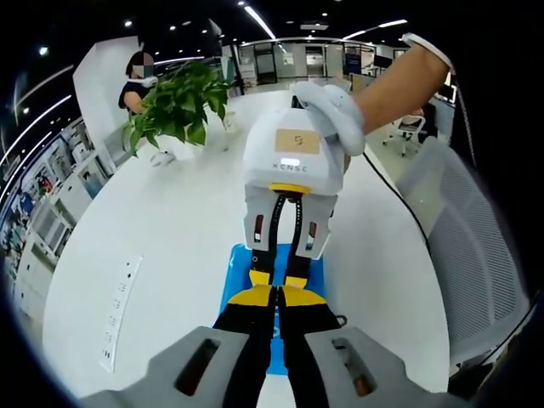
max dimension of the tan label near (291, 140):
26 millimetres.
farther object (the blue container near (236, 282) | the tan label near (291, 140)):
The blue container.
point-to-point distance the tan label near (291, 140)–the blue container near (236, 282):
200 millimetres.
